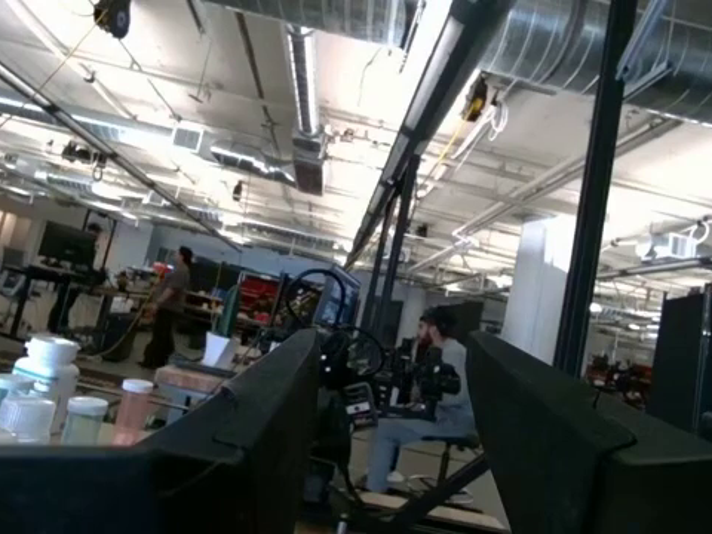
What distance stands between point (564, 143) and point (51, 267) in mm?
4677

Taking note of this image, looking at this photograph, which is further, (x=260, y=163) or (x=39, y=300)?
(x=39, y=300)

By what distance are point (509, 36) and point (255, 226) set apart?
3776 millimetres

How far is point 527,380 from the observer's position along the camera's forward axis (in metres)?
0.08

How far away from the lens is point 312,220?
5165 mm

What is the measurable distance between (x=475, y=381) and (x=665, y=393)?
345.0cm

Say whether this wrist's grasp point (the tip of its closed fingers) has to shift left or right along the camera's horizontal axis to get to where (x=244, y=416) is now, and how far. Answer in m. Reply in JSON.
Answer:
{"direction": "left", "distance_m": 0.026}

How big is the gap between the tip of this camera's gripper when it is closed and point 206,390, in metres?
1.72

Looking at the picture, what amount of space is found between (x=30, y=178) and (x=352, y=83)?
12.411 ft

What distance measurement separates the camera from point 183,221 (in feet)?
16.93

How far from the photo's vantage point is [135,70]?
142.65 inches

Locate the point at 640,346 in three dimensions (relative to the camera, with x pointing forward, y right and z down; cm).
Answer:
(494.2, 295.3, 82.7)

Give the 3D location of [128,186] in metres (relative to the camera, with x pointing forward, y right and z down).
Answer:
(5.095, -2.419, -0.857)

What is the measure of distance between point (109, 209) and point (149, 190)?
1.619ft

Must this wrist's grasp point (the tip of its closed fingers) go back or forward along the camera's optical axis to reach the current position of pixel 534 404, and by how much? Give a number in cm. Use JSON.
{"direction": "back", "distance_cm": 3.5}

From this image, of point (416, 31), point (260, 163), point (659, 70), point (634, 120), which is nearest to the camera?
point (659, 70)

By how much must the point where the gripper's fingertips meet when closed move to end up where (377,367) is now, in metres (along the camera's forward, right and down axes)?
(0.528, 0.018, 0.113)

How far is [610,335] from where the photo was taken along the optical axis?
5006 millimetres

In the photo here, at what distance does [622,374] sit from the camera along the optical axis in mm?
4890

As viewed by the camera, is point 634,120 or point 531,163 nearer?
point 634,120

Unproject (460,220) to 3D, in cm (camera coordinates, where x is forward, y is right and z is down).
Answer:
(512.4, 111.3, -49.6)

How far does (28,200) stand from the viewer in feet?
16.56

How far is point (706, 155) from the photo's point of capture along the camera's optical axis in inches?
117.20

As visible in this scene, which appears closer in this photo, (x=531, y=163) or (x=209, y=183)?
(x=531, y=163)

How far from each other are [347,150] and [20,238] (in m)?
3.59

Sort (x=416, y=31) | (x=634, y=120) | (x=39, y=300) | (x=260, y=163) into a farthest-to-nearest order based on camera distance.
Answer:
(x=39, y=300) > (x=260, y=163) > (x=634, y=120) > (x=416, y=31)

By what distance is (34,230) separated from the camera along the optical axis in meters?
4.80
